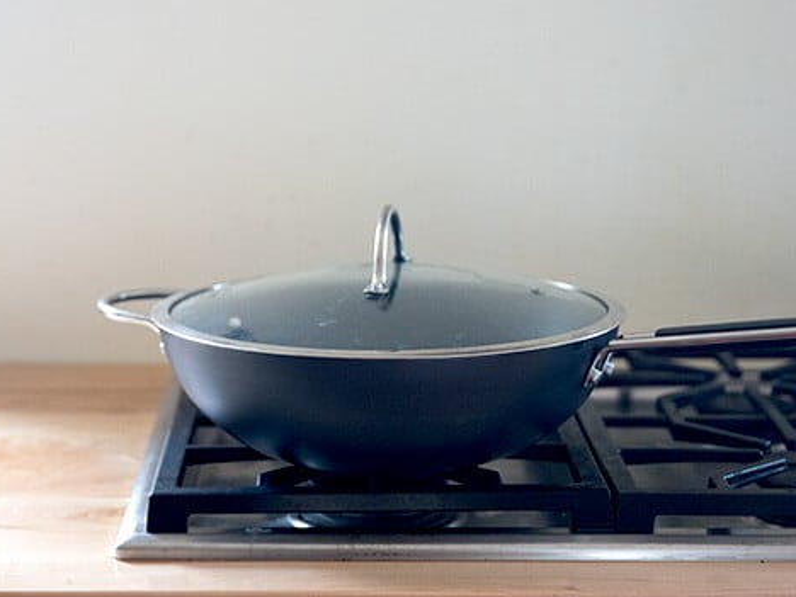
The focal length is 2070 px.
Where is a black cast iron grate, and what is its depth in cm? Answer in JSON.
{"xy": [371, 502], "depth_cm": 137.5}
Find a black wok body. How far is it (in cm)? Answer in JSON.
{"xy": [386, 403], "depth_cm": 133.4}
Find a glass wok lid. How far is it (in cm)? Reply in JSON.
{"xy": [390, 312], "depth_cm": 139.9}
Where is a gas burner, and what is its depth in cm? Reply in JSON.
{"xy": [375, 521], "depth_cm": 139.3}
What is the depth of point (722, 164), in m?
1.794
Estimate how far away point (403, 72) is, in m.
1.762
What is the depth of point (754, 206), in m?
1.803
